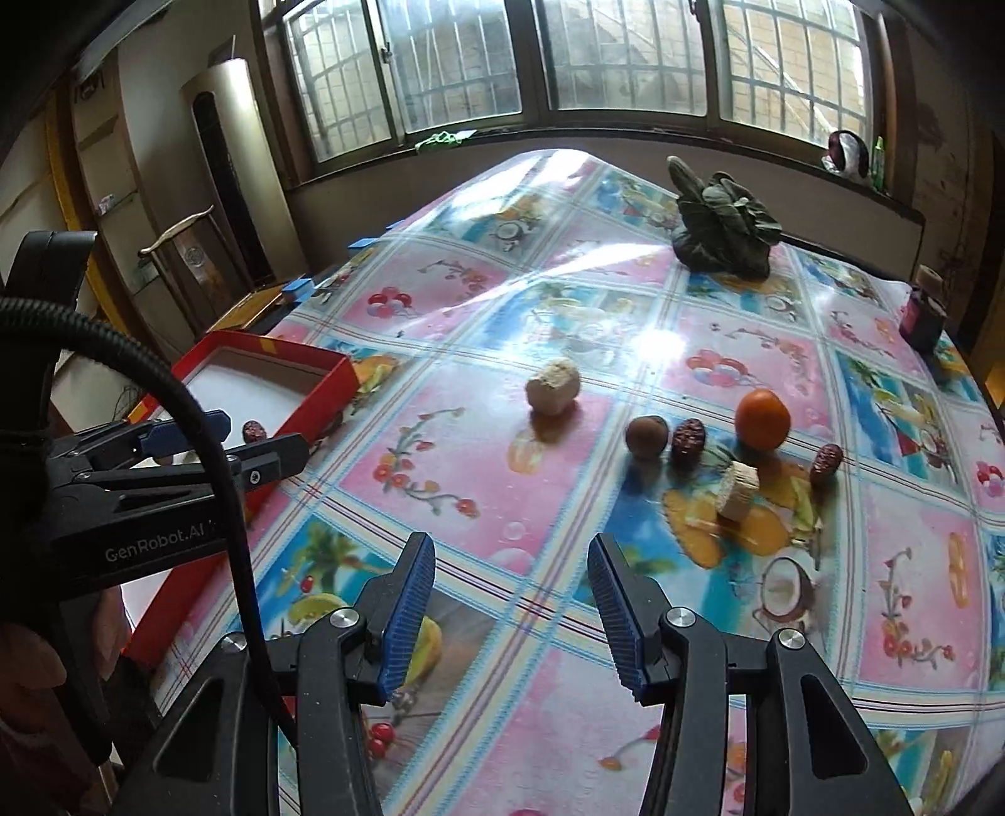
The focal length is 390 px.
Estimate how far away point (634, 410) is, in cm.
22.5
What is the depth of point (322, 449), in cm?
24.3
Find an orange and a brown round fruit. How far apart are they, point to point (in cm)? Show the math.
Orange: pixel (762, 420), depth: about 17.6 cm
Brown round fruit: pixel (647, 434), depth: about 18.7 cm
Difference across the image: about 6.7 cm
Depth difference = 18.7 - 17.6 = 1.1 cm
Total distance = sqrt(difference across the image^2 + depth difference^2) = sqrt(6.7^2 + 1.1^2) = 6.8 cm
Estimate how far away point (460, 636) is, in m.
0.152
